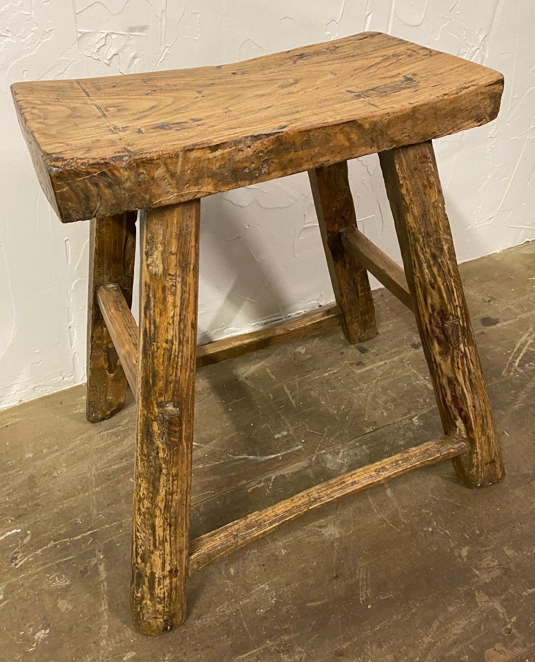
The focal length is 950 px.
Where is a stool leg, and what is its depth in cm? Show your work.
Location: (164, 415)
Edges: (157, 633), (170, 206)
Span in the image = √((170 − 157)² + (633 − 206)²) = 427 px
Actual span ≈ 40.5 cm
Distance = focal length × actual span / span in the image = 950 × 40.5 / 427 = 90.1 cm
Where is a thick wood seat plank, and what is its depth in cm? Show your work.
Location: (241, 122)
Edges: (32, 155), (502, 78)
Span in the image = √((502 − 32)² + (155 − 78)²) = 476 px
Actual span ≈ 43.5 cm
Distance = focal length × actual span / span in the image = 950 × 43.5 / 476 = 86.8 cm
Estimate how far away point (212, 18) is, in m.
1.127
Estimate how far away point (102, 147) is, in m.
0.796
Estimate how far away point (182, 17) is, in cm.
111.1
